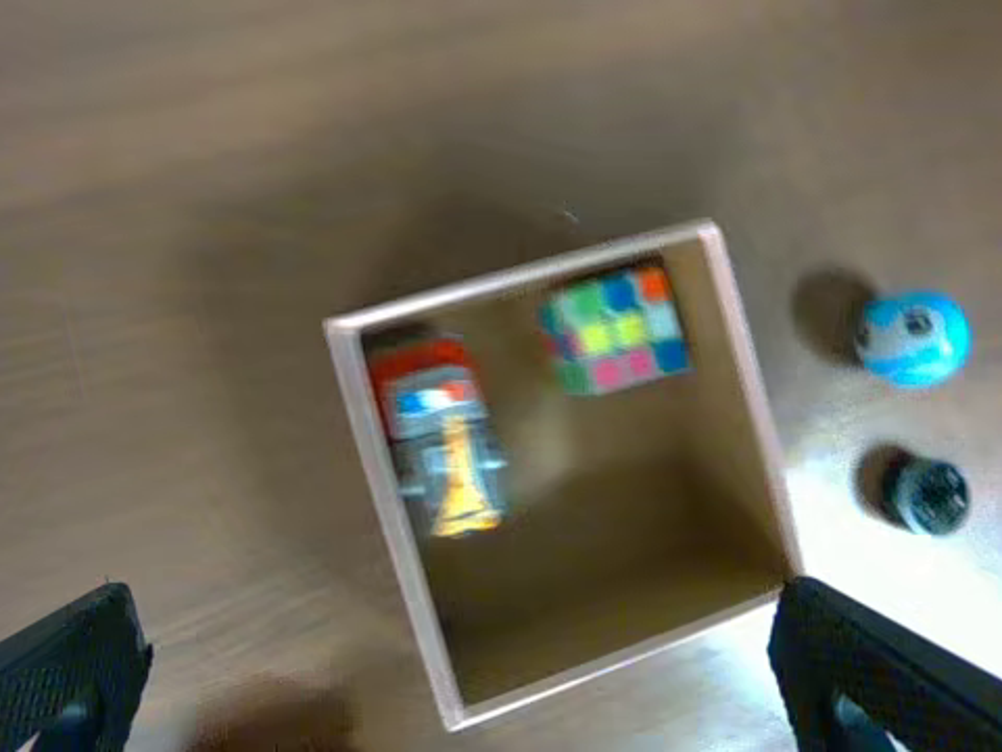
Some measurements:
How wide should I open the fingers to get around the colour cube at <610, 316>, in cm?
7.1 centimeters
